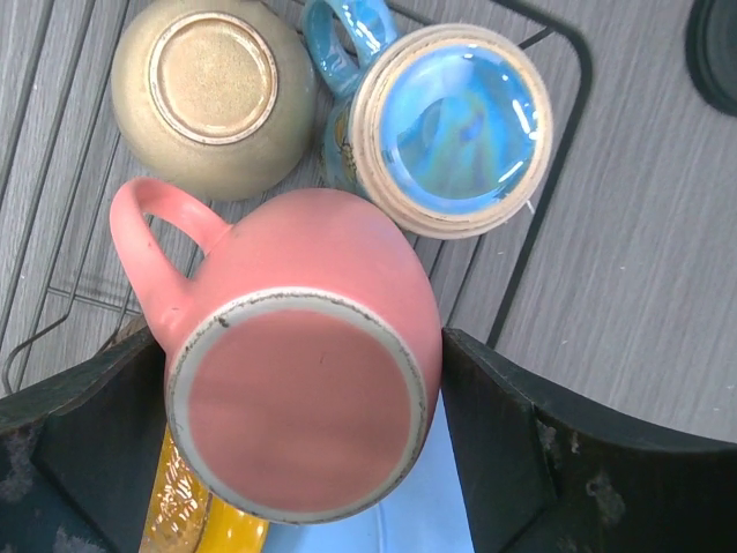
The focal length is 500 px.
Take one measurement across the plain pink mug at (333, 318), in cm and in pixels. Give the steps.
Physical span ≈ 6.7 cm
Opposite edges: (165, 370), (431, 289)
Span in the image = √((431 − 165)² + (370 − 289)²) = 278 px
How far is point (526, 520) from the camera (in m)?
0.085
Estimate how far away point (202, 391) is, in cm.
10.7
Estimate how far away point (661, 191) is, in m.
0.364
